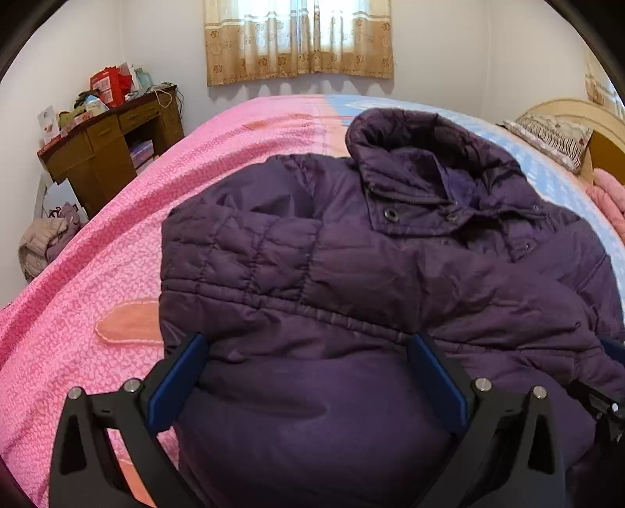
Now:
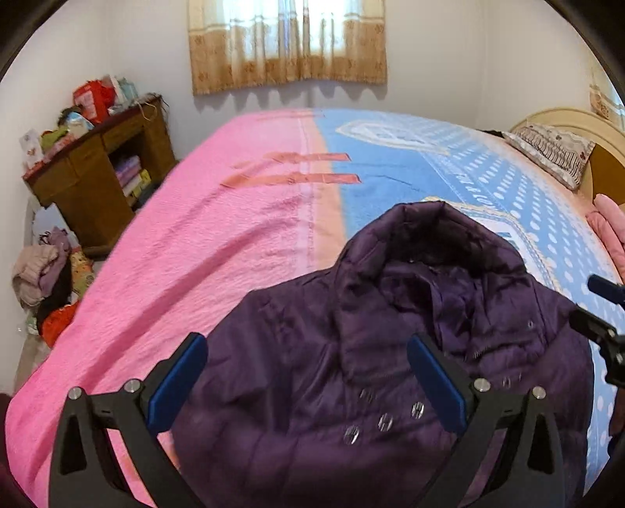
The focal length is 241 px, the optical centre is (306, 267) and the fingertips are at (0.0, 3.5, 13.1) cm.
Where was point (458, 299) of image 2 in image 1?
[462, 183]
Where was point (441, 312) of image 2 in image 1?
[450, 182]
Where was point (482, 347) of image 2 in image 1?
[493, 214]
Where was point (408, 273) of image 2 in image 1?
[414, 152]
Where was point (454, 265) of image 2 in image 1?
[456, 168]
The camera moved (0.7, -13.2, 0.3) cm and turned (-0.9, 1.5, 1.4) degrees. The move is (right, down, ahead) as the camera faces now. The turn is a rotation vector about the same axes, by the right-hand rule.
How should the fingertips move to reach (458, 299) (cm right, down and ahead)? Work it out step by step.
Match in image 1: (462, 183)
Lens distortion: too large to triangulate
Estimated depth ≈ 18.6 cm
Right of the camera ≈ 13.8 cm
Down from the camera ≈ 3.0 cm
Offset = (right, down, depth) − fingertips = (13.8, 3.0, 18.6) − (0.0, 3.5, 13.1) = (13.8, -0.5, 5.5) cm
If I closed now, would that point be between the fingertips? no
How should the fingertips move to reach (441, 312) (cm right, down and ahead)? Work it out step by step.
Match in image 1: (450, 182)
Lens distortion: too large to triangulate
Estimated depth ≈ 18.0 cm
Right of the camera ≈ 11.6 cm
Down from the camera ≈ 3.8 cm
Offset = (right, down, depth) − fingertips = (11.6, 3.8, 18.0) − (0.0, 3.5, 13.1) = (11.6, 0.3, 4.9) cm
If I closed now, would that point be between the fingertips? no
